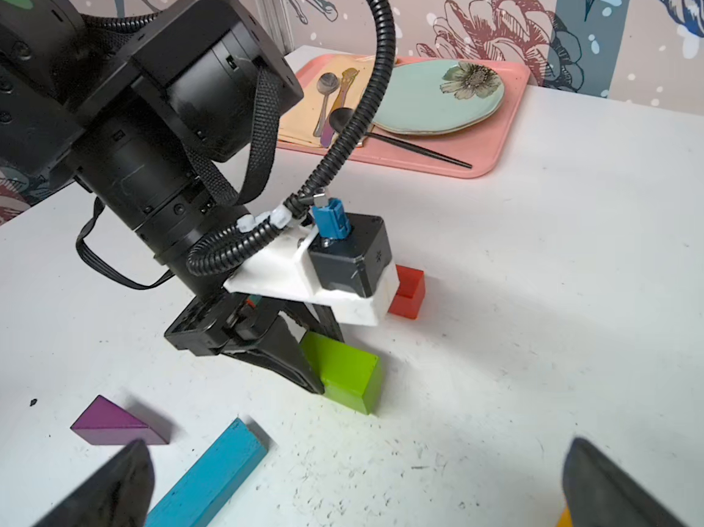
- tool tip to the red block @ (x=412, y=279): 25.2 cm.
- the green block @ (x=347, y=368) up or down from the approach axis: Down.
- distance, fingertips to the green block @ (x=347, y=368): 19.6 cm.
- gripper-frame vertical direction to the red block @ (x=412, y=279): Down.
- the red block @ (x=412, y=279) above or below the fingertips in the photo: Above.
